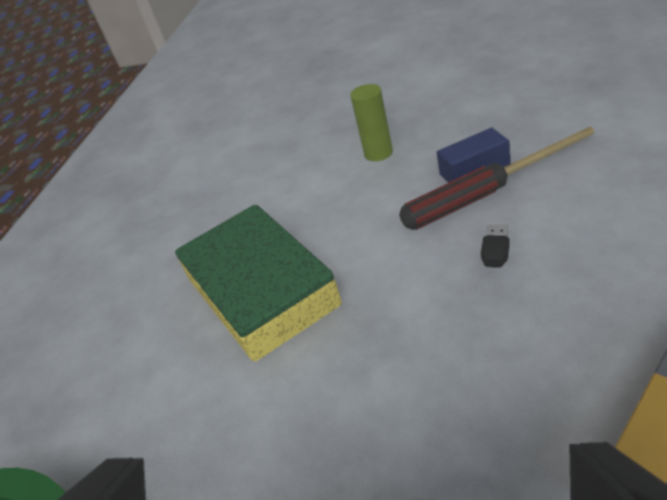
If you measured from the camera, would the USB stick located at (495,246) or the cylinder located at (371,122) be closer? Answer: The USB stick.
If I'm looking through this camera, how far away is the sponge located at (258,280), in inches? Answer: About 14.0 inches.
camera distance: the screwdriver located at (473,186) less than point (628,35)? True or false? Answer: True.
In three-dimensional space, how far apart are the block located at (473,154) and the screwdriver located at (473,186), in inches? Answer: About 1.0 inches.
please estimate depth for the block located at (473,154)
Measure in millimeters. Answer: About 409 millimeters.
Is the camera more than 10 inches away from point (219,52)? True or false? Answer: True.
